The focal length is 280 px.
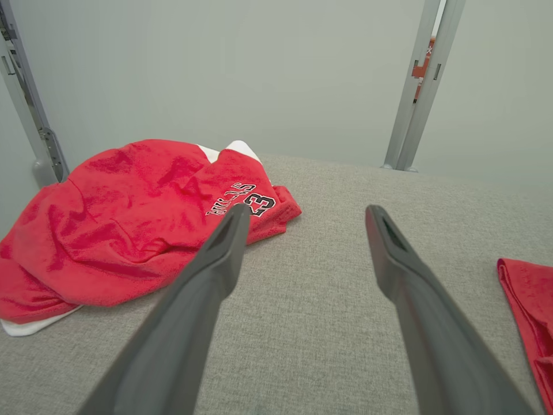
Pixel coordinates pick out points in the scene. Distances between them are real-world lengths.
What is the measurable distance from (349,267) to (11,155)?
70.6cm

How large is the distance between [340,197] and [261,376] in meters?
0.218

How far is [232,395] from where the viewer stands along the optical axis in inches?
6.84

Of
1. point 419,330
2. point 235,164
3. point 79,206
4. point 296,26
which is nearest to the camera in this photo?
point 419,330

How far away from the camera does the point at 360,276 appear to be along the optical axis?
0.789ft

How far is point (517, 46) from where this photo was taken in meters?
0.537

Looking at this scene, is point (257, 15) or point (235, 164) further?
point (257, 15)

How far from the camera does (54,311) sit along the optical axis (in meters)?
0.205

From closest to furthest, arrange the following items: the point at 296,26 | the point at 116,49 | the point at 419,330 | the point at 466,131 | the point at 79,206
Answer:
1. the point at 419,330
2. the point at 79,206
3. the point at 296,26
4. the point at 466,131
5. the point at 116,49

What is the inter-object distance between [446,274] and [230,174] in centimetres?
23.9

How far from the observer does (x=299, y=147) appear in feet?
2.491

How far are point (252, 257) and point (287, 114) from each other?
1.775 feet

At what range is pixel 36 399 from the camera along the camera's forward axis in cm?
17.2

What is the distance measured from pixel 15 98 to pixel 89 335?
63.1cm

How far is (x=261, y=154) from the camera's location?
1.510 ft

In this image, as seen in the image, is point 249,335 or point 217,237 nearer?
point 217,237

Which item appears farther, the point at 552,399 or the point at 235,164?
the point at 235,164

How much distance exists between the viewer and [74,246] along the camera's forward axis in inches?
9.02

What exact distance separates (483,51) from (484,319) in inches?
24.65

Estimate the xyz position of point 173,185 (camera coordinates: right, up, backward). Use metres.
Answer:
(-0.122, 0.027, -0.344)

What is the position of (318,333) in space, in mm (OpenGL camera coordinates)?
(31, -91, -202)

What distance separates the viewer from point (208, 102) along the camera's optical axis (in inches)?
28.90

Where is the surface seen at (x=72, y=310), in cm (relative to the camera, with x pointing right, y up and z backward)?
(-14.9, -7.6, -21.5)
